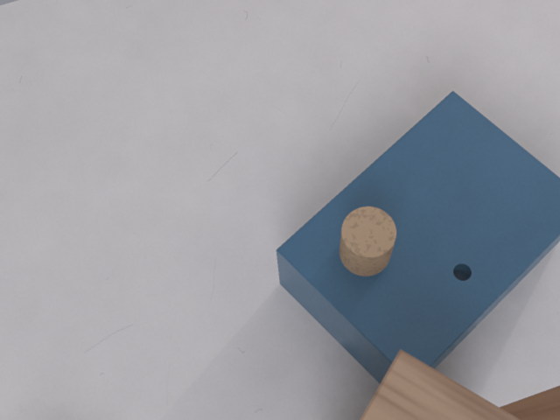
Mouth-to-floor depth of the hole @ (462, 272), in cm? 0.8 cm
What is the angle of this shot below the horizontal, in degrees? 67°
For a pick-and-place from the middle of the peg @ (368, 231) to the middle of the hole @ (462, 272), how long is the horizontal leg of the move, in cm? 4.0 cm
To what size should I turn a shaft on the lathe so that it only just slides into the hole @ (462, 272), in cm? 0.7 cm
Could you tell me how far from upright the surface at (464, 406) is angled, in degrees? 90°
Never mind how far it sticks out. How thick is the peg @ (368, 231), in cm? 2.1 cm
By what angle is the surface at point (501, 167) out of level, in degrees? 0°
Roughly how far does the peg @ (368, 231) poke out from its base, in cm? 2.2 cm
